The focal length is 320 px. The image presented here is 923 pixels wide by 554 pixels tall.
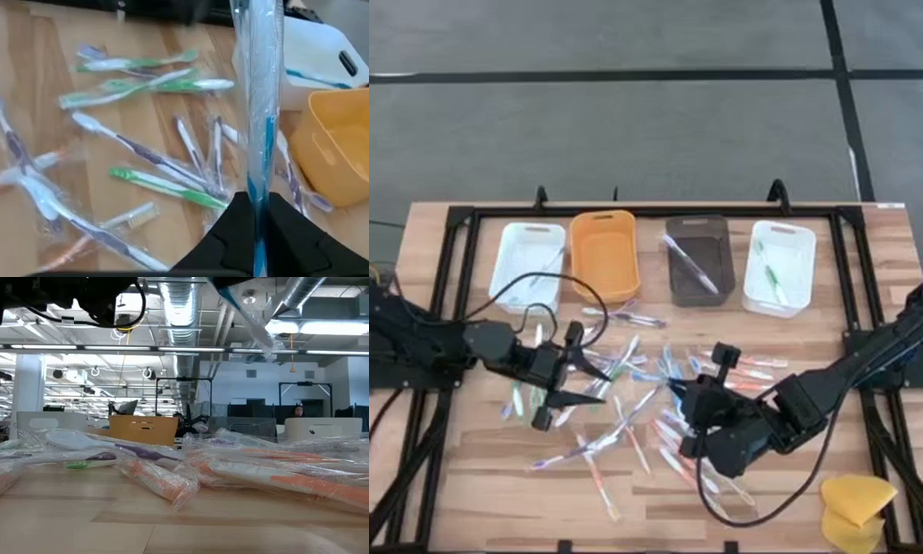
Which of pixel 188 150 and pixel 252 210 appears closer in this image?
pixel 252 210

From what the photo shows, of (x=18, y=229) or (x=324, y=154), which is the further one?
(x=324, y=154)

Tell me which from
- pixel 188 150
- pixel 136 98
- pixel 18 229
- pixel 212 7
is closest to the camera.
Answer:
pixel 18 229

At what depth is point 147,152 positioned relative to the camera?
0.356 meters

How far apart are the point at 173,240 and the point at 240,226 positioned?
24.6 centimetres

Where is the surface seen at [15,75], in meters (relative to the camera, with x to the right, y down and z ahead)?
(-0.190, -0.071, 0.396)

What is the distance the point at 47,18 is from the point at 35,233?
0.318 metres

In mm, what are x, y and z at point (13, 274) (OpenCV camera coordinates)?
(-132, 106, 265)

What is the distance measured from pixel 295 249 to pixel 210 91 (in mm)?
413

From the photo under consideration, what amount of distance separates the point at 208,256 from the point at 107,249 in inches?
9.64

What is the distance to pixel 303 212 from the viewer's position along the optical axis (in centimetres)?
36.5

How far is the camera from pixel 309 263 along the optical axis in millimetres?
58

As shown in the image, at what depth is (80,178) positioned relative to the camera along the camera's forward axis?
33.0cm

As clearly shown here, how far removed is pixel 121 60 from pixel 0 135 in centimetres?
17.4

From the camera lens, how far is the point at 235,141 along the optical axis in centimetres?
41.5

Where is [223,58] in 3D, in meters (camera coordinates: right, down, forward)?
(0.066, -0.130, 0.532)

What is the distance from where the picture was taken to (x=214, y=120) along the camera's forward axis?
1.410 ft

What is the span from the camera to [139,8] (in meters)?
0.526

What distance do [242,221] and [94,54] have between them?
0.416m

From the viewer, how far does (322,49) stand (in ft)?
1.788

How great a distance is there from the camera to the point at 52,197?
282 millimetres

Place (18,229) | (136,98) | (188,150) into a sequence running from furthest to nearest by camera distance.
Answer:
(136,98), (188,150), (18,229)

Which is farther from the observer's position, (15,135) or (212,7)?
(212,7)
